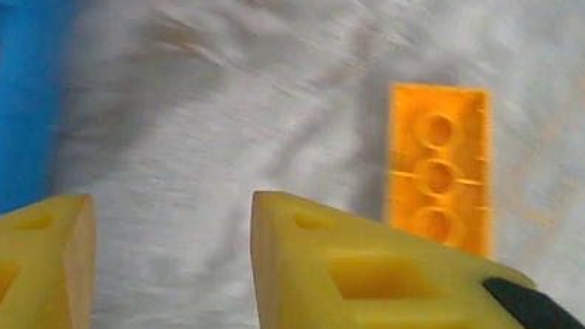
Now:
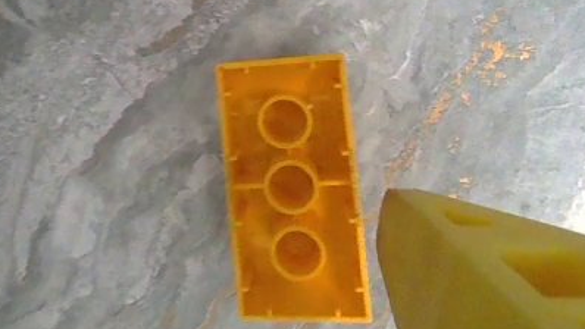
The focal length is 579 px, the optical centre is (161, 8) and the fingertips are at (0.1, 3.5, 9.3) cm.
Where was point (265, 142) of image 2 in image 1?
[421, 143]
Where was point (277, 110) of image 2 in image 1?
[432, 122]
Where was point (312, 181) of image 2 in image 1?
[452, 177]
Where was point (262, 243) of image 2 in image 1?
[411, 215]
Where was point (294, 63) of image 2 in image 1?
[450, 91]
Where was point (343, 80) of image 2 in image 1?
[485, 107]
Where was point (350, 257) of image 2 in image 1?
[475, 234]
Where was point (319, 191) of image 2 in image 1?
[457, 185]
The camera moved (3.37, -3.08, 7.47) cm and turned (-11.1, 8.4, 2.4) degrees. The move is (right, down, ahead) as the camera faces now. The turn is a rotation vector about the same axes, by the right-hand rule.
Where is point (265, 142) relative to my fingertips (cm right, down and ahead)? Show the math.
In image 1: (421, 143)
Lens distortion: small
With the camera's turn undone = (421, 143) rotated by (11.1, -8.4, -2.4) degrees = (322, 16)
Shift in y = 16 - 142 = -126 px
Pixels from centre = 16 - 8 = 8 px
Depth = (focal length * move down - pixels from centre * move ahead) / shift = (579 * (-3.08) - 8 * 7.47) / (-126) = (-1783.32 - 59.76) / (-126) = -1843.08 / (-126) = 14.6 cm
Right of the camera = (x - centre x) * depth / focal length = (265 - 161) * 14.6 / 579 = 2.6 cm
Down from the camera = (y - centre y) * depth / focal length = (142 - 8) * 14.6 / 579 = 3.4 cm
Offset = (right, down, depth) - fingertips = (2.6, 3.4, 14.6) - (0.1, 3.5, 9.3) = (2.5, -0.1, 5.3) cm
Between the fingers? no
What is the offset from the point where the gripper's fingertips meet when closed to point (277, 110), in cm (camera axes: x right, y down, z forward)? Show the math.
In image 1: (432, 122)
Lens distortion: small
With the camera's turn undone = (432, 122) rotated by (11.1, -8.4, -2.4) degrees = (333, -4)
Shift in y = -4 - 110 = -114 px
Pixels from centre = -4 - 8 = -12 px
Depth = (focal length * move down - pixels from centre * move ahead) / shift = (579 * (-3.08) - (-12) * 7.47) / (-114) = (-1783.32 - (-89.64)) / (-114) = -1693.68 / (-114) = 14.9 cm
Right of the camera = (x - centre x) * depth / focal length = (277 - 161) * 14.9 / 579 = 3.0 cm
Down from the camera = (y - centre y) * depth / focal length = (110 - 8) * 14.9 / 579 = 2.6 cm
Offset = (right, down, depth) - fingertips = (3.0, 2.6, 14.9) - (0.1, 3.5, 9.3) = (2.9, -0.9, 5.6) cm
Between the fingers? no
